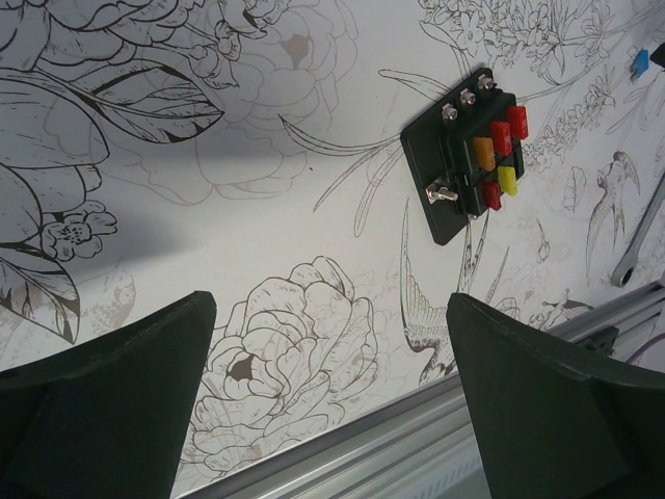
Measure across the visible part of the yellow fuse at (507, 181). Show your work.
Real span ≈ 1.6 cm
Endpoints: (507, 166), (507, 192)
Span in the image = 192 − 166 = 26 px
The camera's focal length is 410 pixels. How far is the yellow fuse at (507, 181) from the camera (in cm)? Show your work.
Depth = focal length × real span ÷ span in the image = 410 × 1.6 ÷ 26 = 25.2 cm
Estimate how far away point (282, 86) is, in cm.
16.8
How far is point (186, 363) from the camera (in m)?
0.12
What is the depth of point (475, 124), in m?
0.22
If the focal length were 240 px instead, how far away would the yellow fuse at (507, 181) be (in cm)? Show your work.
Depth = focal length × real span ÷ span in the image = 240 × 1.6 ÷ 26 = 14.8 cm
